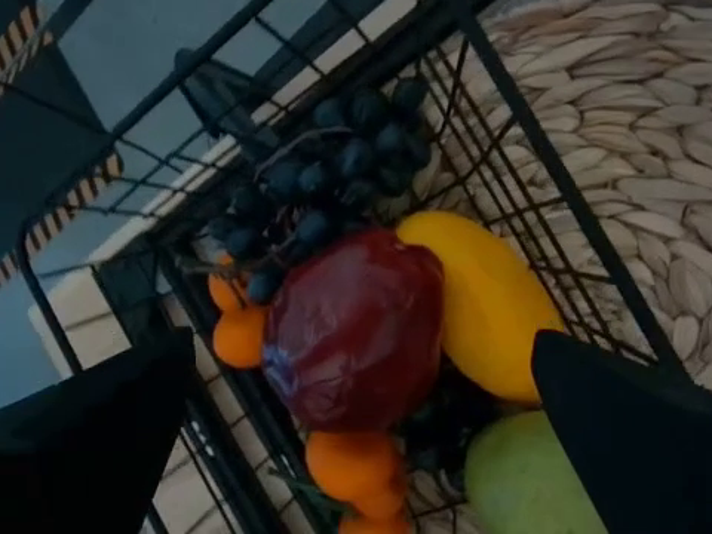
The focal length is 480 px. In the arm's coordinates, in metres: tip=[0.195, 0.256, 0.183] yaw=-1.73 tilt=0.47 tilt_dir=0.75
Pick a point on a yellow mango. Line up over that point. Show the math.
Yellow mango: at (490, 297)
Where the gripper would land: (435, 307)
Offset right in the picture ≈ 0.017 m
Offset up in the picture ≈ 0.000 m
Picture right, in the arm's axes = (cos(yaw), sin(yaw)) = (cos(-1.73), sin(-1.73)) = (-0.159, -0.987)
Picture up, in the arm's axes = (-sin(yaw), cos(yaw)) = (0.987, -0.159)
Move = offset right * picture right + offset up * picture up = 0.017 * (-0.159, -0.987) + 0.000 * (0.987, -0.159) = (-0.003, -0.017) m
Goal = tip + move = (0.195, 0.256) + (-0.003, -0.017) = (0.192, 0.239) m
Distance to move = sqrt((-0.003)^2 + (-0.017)^2) = 0.017 m
Already lined up (within 0.02 m)? 0.017 < 0.02, so yes
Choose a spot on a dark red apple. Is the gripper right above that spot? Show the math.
Dark red apple: at (353, 330)
Where the gripper would land: (435, 307)
Offset right in the picture ≈ -0.028 m
Offset up in the picture ≈ -0.008 m
Picture right, in the arm's axes = (cos(yaw), sin(yaw)) = (cos(-1.73), sin(-1.73)) = (-0.159, -0.987)
Picture up, in the arm's axes = (-sin(yaw), cos(yaw)) = (0.987, -0.159)
Move = offset right * picture right + offset up * picture up = -0.028 * (-0.159, -0.987) + (-0.008) * (0.987, -0.159) = (-0.003, 0.029) m
Goal = tip + move = (0.195, 0.256) + (-0.003, 0.029) = (0.192, 0.285) m
Distance to move = sqrt((-0.003)^2 + 0.029^2) = 0.029 m
Lined up (within 0.02 m)? 0.029 >= 0.02, so no
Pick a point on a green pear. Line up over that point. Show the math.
Green pear: at (537, 478)
Where the gripper would land: (435, 307)
Offset right in the picture ≈ 0.038 m
Offset up in the picture ≈ -0.065 m
Picture right, in the arm's axes = (cos(yaw), sin(yaw)) = (cos(-1.73), sin(-1.73)) = (-0.159, -0.987)
Picture up, in the arm's axes = (-sin(yaw), cos(yaw)) = (0.987, -0.159)
Move = offset right * picture right + offset up * picture up = 0.038 * (-0.159, -0.987) + (-0.065) * (0.987, -0.159) = (-0.070, -0.027) m
Goal = tip + move = (0.195, 0.256) + (-0.070, -0.027) = (0.125, 0.229) m
Distance to move = sqrt((-0.070)^2 + (-0.027)^2) = 0.075 m
Already lined up (within 0.02 m)? 0.075 >= 0.02, so no
